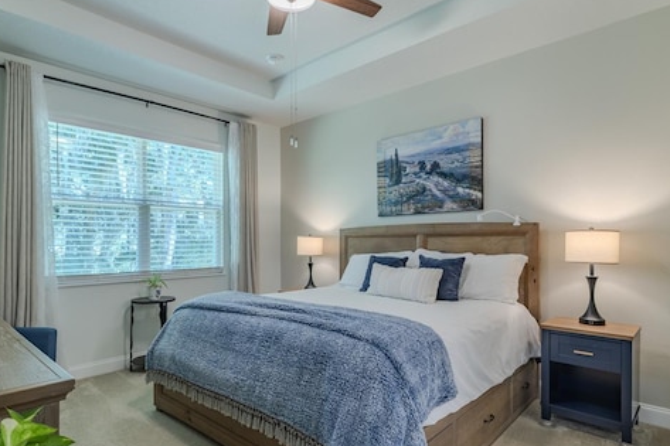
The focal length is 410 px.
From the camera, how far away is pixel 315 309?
244 cm

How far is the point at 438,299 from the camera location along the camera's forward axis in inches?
125

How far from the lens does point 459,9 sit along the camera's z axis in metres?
3.02

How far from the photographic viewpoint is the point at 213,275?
4.75 m

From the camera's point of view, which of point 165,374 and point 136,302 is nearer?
point 165,374

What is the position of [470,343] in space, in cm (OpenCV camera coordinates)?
(76, 67, 234)

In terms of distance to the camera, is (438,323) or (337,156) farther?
(337,156)

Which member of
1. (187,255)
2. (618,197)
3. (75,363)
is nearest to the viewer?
(618,197)

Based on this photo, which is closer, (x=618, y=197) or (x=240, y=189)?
(x=618, y=197)

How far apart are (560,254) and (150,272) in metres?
3.78

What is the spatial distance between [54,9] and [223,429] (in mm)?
3139

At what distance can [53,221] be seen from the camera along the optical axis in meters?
3.49

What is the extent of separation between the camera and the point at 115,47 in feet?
10.7

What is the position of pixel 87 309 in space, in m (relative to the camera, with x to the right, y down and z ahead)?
(-2.30, 0.80, 3.74)

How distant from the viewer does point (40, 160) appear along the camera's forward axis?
338 cm

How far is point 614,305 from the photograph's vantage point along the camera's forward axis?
3.03 m

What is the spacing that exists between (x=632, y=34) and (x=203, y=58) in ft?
11.4

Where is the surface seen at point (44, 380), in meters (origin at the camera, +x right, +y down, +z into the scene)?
(-0.69, 0.37, 0.95)

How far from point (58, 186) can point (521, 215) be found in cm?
402

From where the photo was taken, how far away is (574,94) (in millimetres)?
3241

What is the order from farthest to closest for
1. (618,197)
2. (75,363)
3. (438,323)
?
(75,363), (618,197), (438,323)

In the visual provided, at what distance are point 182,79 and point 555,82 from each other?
10.7ft

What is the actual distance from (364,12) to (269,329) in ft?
6.66
